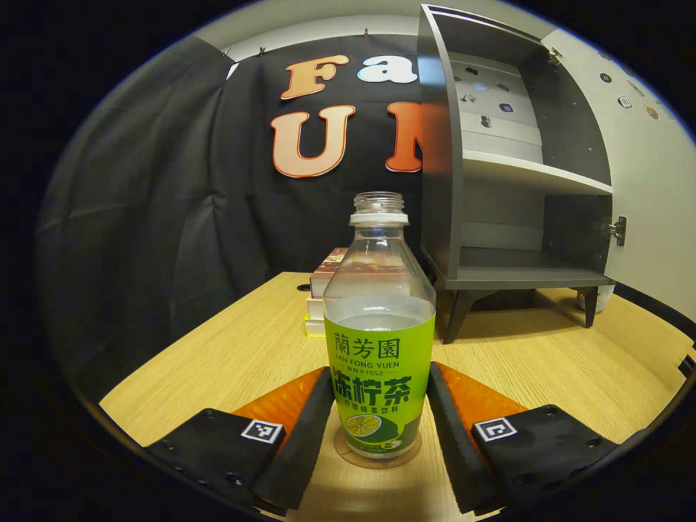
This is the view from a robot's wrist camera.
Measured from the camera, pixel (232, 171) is 31.1 in away.
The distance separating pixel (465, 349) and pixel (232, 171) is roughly 39.1 in.
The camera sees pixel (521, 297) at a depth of 18.2 in.
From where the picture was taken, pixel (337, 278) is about 4.7 in away.
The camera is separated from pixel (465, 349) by 12.3 in.
